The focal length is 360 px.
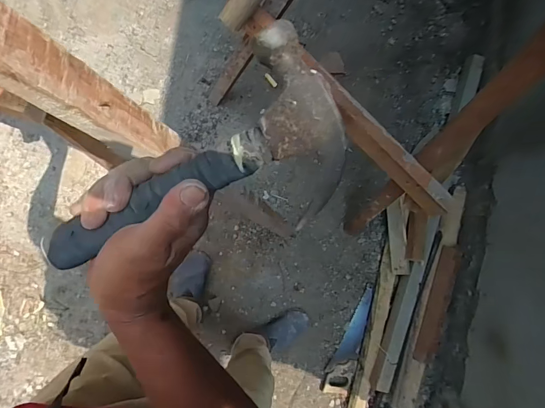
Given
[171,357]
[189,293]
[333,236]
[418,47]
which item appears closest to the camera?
[171,357]

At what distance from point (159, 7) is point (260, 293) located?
109.6 centimetres

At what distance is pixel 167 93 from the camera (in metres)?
1.279

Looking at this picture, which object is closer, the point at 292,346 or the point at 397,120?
the point at 292,346

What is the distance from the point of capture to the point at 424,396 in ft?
4.205

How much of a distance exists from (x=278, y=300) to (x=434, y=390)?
0.622 m

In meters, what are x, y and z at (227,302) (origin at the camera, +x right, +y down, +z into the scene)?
(-0.157, 0.344, 1.258)

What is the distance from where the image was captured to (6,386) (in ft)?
4.043

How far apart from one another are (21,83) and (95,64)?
1.088 m

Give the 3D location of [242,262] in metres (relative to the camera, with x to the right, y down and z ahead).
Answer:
(-0.107, 0.208, 1.271)

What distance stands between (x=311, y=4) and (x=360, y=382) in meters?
1.439

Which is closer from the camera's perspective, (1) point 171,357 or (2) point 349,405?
(1) point 171,357

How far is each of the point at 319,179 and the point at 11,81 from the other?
3.466 feet

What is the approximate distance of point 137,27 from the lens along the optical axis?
1285mm

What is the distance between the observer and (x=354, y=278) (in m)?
1.313

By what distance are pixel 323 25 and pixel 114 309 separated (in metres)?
1.421

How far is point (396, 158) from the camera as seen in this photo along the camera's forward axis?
79.8 cm

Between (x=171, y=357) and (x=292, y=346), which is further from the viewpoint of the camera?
(x=292, y=346)

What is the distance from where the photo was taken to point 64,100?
349 millimetres

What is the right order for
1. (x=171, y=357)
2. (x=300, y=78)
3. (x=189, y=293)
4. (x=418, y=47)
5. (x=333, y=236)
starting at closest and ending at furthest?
(x=300, y=78) < (x=171, y=357) < (x=189, y=293) < (x=333, y=236) < (x=418, y=47)

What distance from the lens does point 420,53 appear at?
1.454 m

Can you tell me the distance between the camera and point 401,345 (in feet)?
4.121

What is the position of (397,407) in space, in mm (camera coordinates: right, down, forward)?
(448, 732, 1287)
